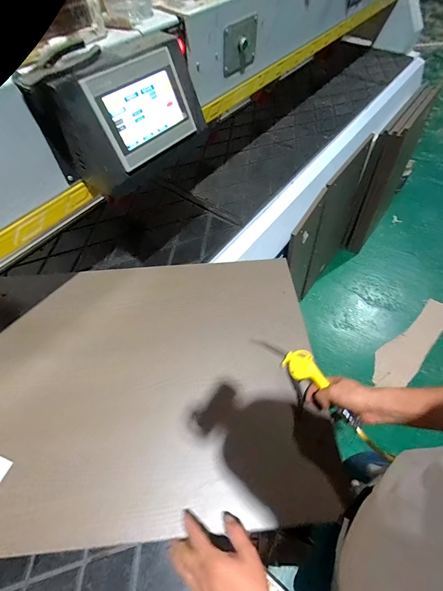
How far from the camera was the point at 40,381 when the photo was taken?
2.089 ft

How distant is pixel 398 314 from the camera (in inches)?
70.73

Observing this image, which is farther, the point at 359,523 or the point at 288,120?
the point at 288,120

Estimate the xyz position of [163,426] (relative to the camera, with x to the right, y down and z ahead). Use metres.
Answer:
(-0.117, 0.263, 0.585)

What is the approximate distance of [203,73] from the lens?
71.9cm

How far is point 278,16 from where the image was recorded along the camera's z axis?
3.055 feet

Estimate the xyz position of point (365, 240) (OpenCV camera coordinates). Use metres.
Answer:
(0.978, -0.374, 1.972)

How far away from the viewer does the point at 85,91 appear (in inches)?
18.54

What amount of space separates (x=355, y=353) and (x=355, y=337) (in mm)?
99

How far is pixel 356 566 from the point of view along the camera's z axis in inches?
12.39

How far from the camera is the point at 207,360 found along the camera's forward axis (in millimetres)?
656

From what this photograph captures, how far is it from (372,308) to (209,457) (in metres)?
1.607

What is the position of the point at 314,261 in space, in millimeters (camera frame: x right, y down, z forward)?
(521, -189, 1627)

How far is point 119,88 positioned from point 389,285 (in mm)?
1918

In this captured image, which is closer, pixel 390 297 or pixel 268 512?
pixel 268 512

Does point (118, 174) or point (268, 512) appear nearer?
point (268, 512)

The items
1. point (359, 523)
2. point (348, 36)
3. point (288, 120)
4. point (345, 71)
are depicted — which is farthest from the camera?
point (348, 36)

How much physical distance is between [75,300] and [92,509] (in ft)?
1.511

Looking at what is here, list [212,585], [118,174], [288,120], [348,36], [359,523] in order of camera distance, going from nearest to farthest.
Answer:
[359,523], [212,585], [118,174], [288,120], [348,36]

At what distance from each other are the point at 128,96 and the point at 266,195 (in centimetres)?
59.0

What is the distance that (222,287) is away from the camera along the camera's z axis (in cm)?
77.4

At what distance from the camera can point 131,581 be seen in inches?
18.40

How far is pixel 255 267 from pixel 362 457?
1.630 ft
